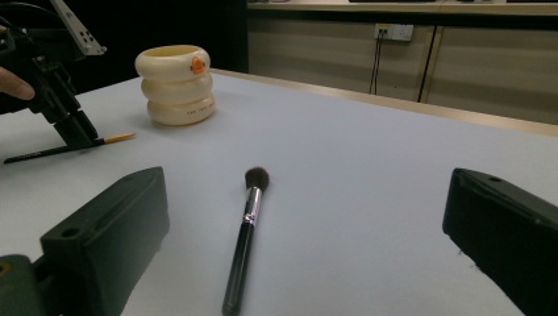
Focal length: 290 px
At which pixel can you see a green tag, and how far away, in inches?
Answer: I don't see the green tag anywhere in the frame.
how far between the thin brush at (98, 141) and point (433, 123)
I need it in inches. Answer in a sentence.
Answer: It comes to 18.1 in.
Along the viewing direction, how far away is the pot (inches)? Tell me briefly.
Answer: About 15.2 in from the camera.
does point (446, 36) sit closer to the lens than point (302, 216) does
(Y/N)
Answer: N
